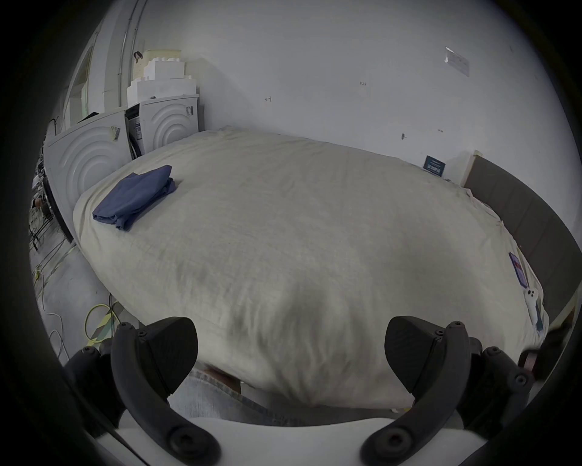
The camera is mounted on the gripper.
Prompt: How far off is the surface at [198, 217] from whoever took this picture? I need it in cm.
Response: 28.7 cm, roughly.

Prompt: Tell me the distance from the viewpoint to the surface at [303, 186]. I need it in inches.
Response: 15.9 in.

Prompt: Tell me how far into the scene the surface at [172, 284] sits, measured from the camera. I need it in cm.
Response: Looks like 18.4 cm.

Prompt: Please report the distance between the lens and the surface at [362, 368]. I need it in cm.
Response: The depth is 13.5 cm.

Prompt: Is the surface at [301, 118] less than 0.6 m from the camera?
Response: no

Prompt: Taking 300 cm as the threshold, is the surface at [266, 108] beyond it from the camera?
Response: no

